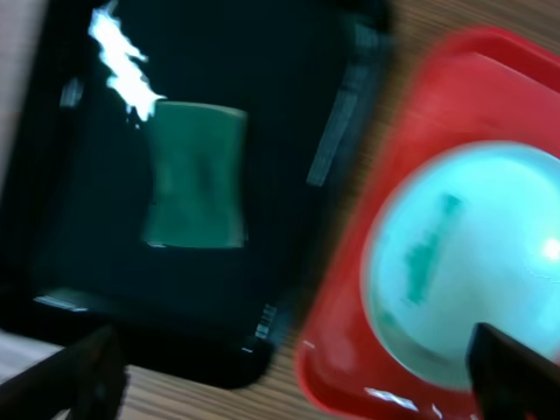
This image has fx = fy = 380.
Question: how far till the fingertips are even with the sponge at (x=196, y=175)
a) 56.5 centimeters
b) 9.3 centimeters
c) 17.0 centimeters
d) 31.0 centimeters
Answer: c)

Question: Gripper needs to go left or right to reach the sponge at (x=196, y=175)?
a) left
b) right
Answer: a)

